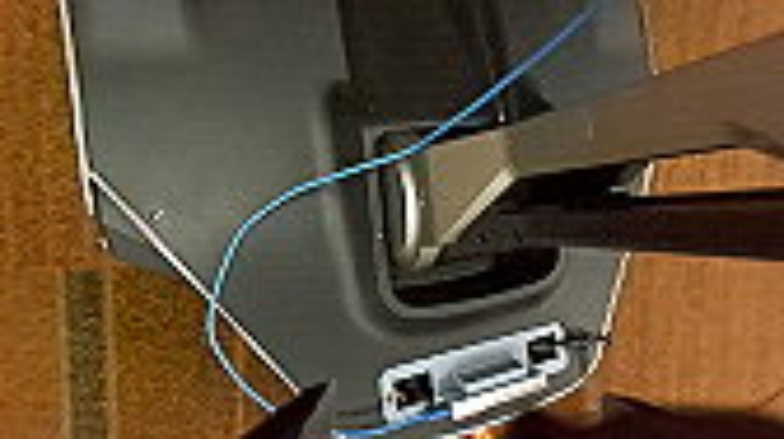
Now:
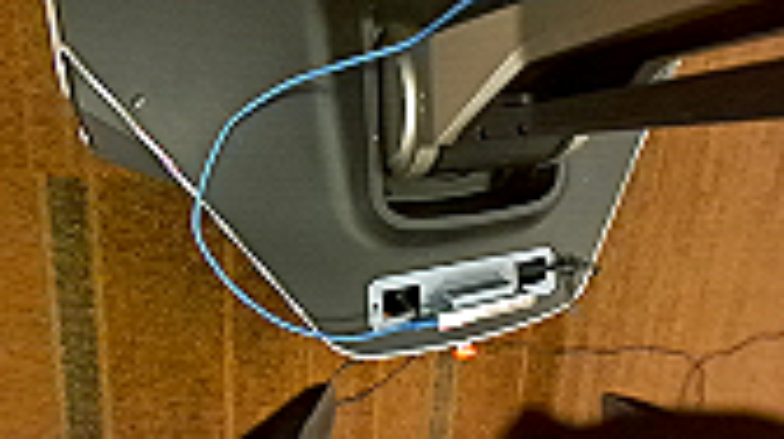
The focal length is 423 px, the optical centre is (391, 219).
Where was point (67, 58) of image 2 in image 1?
[95, 183]
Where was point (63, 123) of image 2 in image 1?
[81, 220]
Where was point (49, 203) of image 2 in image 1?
[65, 296]
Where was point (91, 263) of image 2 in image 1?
[104, 354]
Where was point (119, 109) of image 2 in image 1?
[139, 224]
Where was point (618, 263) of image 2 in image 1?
[632, 321]
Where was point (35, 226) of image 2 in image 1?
[52, 320]
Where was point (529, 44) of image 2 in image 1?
[517, 163]
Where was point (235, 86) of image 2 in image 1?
[247, 195]
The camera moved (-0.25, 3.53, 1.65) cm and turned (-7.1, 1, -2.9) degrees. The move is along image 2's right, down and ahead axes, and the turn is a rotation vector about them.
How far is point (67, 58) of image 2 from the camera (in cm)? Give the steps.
Same point in image 1: (95, 183)
Lens distortion: small
With the camera's turn undone = (95, 183) rotated by (7.1, -1, 2.9) degrees = (81, 113)
Shift in y = 113 - 58 = 55 px
Pixels from centre = 113 - 219 = -106 px
Depth = (focal length × move down - pixels from centre × move ahead) / shift = (423 × 3.53 - (-106) × 1.65) / 55 = (1493.19 - (-174.9)) / 55 = 1668.09 / 55 = 30.3 cm
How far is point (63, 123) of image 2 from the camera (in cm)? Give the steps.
Same point in image 1: (81, 220)
Lens distortion: small
With the camera's turn undone = (81, 220) rotated by (7.1, -1, 2.9) degrees = (68, 151)
Shift in y = 151 - 123 = 28 px
Pixels from centre = 151 - 219 = -68 px
Depth = (focal length × move down - pixels from centre × move ahead) / shift = (423 × 3.53 - (-68) × 1.65) / 28 = (1493.19 - (-112.2)) / 28 = 1605.39 / 28 = 57.3 cm
